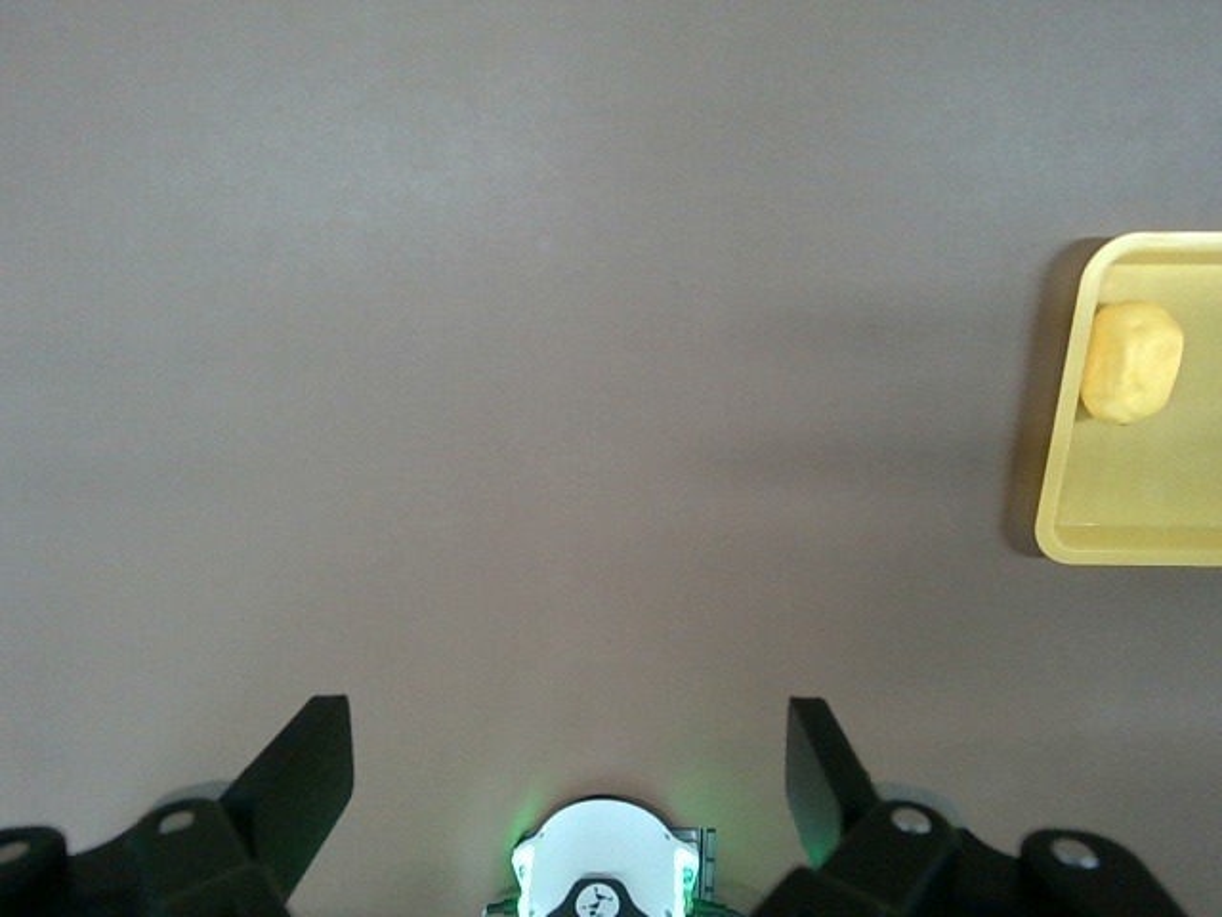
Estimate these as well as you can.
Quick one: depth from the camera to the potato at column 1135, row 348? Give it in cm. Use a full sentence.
Measured from the camera, the potato at column 1135, row 348 is 53 cm away.
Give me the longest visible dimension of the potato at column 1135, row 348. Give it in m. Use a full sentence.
Taking its longest dimension, the potato at column 1135, row 348 measures about 0.09 m.
